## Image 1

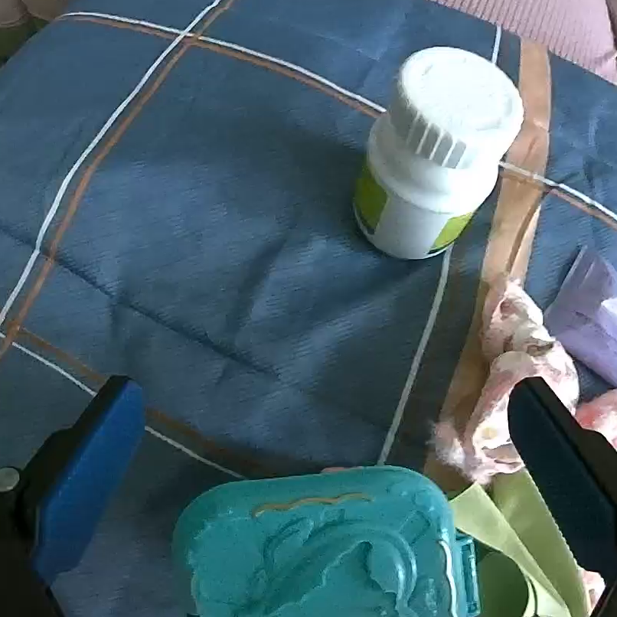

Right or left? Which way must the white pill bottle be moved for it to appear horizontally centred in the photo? left
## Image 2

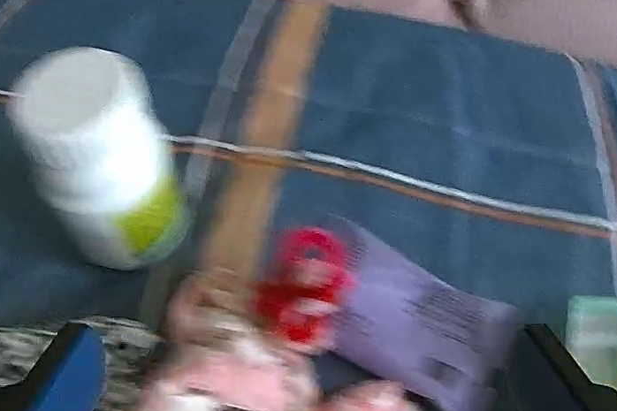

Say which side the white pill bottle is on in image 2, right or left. left
